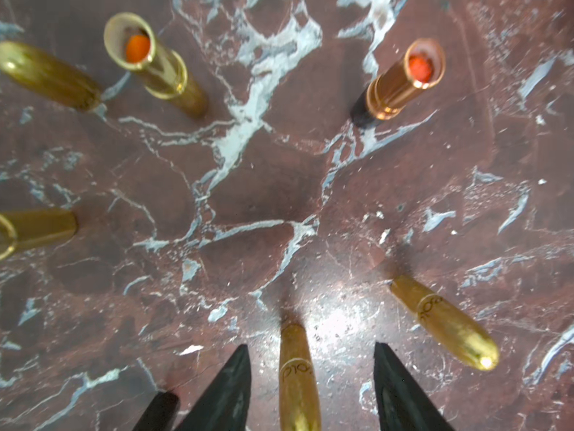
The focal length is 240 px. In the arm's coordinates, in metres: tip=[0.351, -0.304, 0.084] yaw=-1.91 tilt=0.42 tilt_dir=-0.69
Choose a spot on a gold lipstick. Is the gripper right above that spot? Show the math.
Gold lipstick: at (299, 379)
Where the gripper would land: (297, 289)
Error right in the image ≈ -0.004 m
Error up in the image ≈ -0.025 m
Image right, in the arm's axes = (cos(yaw), sin(yaw)) = (cos(-1.91), sin(-1.91)) = (-0.333, -0.943)
Image up, in the arm's axes = (-sin(yaw), cos(yaw)) = (0.943, -0.333)
Move = error right × image right + error up × image up = -0.004 × (-0.333, -0.943) + (-0.025) × (0.943, -0.333) = (-0.022, 0.012) m
Target = tip + move = (0.351, -0.304) + (-0.022, 0.012) = (0.329, -0.292) m
Distance to move = √((-0.022)² + 0.012²) = 0.025 m
Lined up (within 0.02 m)? 0.025 ≥ 0.02, so no
